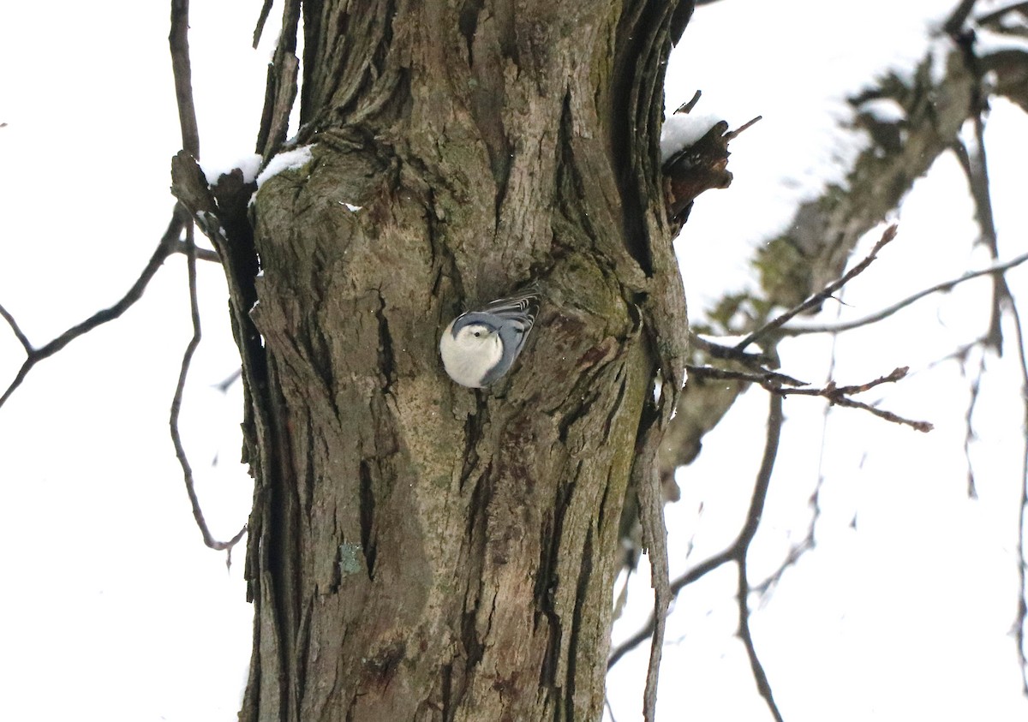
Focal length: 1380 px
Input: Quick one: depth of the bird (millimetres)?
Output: 1160
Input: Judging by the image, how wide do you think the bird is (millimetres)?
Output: 60
